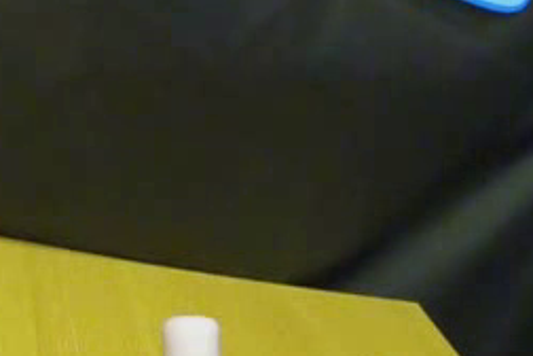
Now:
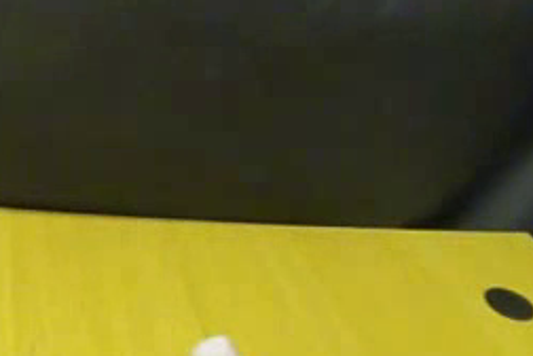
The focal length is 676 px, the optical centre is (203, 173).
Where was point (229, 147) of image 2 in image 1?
[106, 174]
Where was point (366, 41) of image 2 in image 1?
[280, 80]
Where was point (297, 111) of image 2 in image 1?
[188, 145]
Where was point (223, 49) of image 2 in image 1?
[117, 68]
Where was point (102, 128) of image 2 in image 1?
out of view
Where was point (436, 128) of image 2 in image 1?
[338, 182]
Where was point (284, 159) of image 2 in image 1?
[165, 195]
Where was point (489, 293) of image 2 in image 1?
out of view
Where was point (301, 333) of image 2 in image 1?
out of view
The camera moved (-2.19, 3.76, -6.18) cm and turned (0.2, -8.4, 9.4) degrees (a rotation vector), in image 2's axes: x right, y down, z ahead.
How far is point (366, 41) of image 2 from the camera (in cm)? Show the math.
In image 1: (280, 80)
Lens distortion: too large to triangulate
Estimated depth: about 62.2 cm
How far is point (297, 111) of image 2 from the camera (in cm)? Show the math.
In image 1: (188, 145)
Lens distortion: too large to triangulate
Estimated depth: about 64.6 cm
